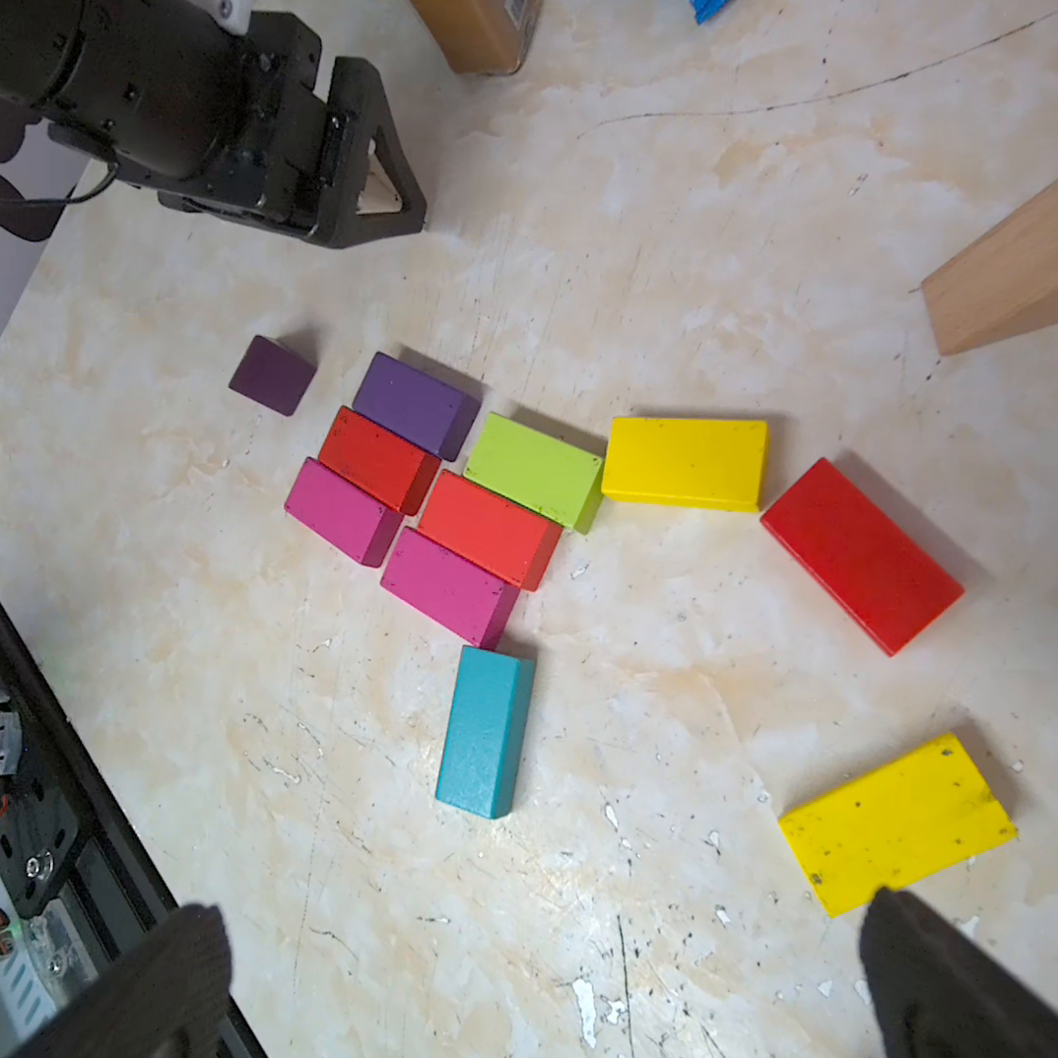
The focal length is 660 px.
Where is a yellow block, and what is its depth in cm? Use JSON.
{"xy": [910, 819], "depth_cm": 20.6}
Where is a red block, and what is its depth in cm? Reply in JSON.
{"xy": [844, 540], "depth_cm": 22.6}
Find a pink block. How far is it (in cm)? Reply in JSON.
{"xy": [430, 576], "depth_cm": 29.6}
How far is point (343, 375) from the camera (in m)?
0.36
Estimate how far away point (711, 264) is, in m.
0.28
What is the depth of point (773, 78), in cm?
27.9
